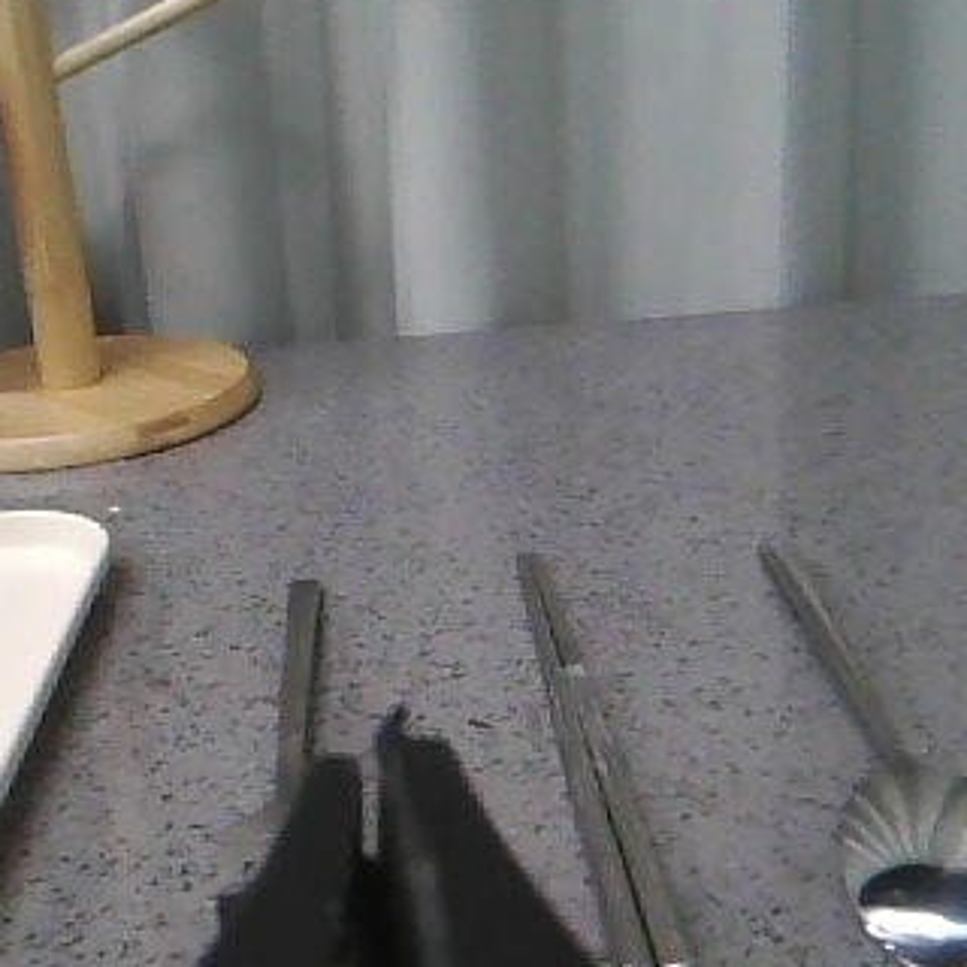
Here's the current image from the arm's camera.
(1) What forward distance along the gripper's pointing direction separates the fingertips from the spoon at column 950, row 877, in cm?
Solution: Roughly 13.3cm.
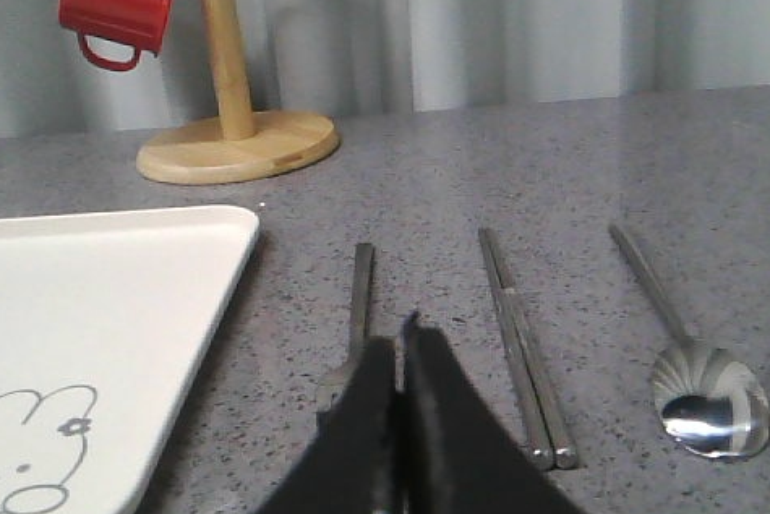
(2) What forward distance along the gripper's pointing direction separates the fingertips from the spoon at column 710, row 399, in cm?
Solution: Roughly 13.3cm.
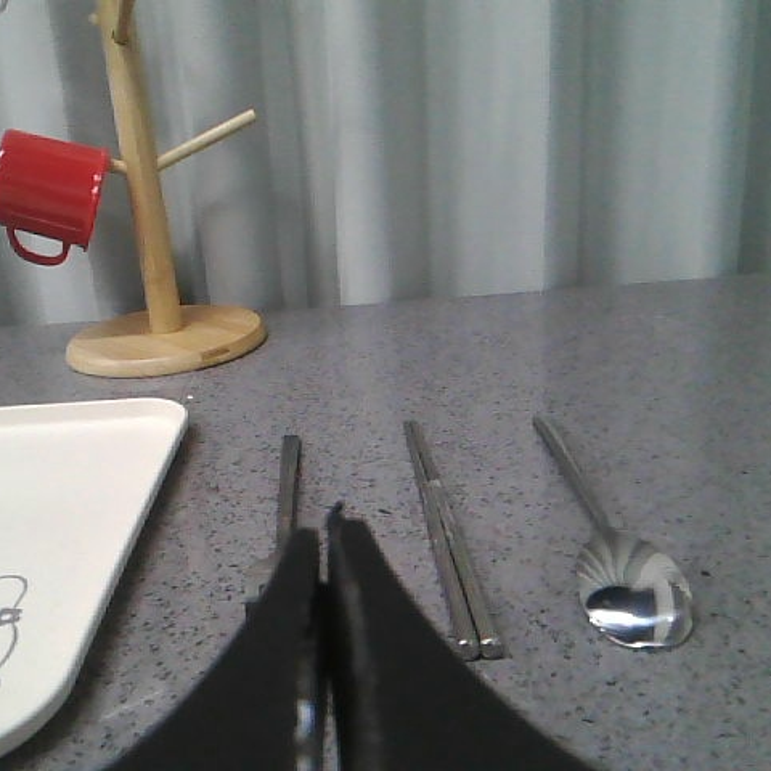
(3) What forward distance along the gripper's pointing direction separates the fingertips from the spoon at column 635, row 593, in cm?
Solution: Roughly 13.3cm.
